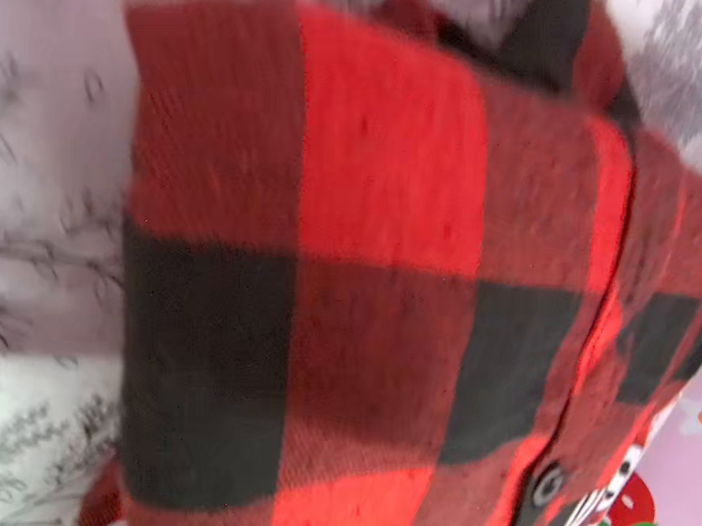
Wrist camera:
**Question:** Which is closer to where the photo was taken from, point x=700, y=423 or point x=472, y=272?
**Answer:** Point x=472, y=272

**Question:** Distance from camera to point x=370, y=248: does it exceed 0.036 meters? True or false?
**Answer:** True

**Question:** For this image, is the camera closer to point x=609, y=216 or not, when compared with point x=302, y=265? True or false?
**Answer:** False

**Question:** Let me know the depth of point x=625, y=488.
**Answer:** ~0.716 meters

